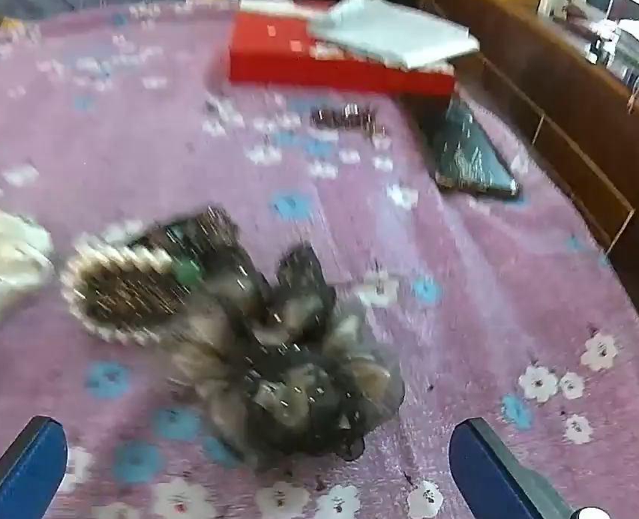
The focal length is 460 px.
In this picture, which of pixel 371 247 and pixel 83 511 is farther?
pixel 371 247

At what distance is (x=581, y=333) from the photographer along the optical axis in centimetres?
26.0

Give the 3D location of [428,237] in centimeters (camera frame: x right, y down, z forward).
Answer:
(7.4, -1.5, 30.6)

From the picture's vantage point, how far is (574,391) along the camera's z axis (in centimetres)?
23.1

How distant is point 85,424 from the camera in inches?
7.19

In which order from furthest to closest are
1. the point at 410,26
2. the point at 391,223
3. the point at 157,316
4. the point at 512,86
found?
1. the point at 512,86
2. the point at 410,26
3. the point at 391,223
4. the point at 157,316

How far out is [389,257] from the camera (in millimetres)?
288

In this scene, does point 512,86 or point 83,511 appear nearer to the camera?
point 83,511

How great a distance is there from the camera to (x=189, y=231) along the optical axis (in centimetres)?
21.8

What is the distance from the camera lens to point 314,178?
0.34 m

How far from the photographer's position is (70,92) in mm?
406

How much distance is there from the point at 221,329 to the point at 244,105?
0.28 meters

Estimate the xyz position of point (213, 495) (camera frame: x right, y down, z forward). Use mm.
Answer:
(-43, 99, 173)

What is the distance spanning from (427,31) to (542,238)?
1.107 feet

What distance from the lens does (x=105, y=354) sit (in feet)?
0.69

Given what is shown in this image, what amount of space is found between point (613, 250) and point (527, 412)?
365 mm

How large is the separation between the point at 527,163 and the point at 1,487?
0.42m

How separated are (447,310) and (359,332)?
0.248 feet

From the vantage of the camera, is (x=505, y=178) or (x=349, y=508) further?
(x=505, y=178)

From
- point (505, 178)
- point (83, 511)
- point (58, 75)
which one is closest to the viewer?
point (83, 511)

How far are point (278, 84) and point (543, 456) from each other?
1.295 ft

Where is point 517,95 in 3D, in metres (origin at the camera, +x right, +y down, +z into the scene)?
(0.307, -0.250, 0.629)

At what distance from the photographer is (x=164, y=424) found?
19.1 centimetres
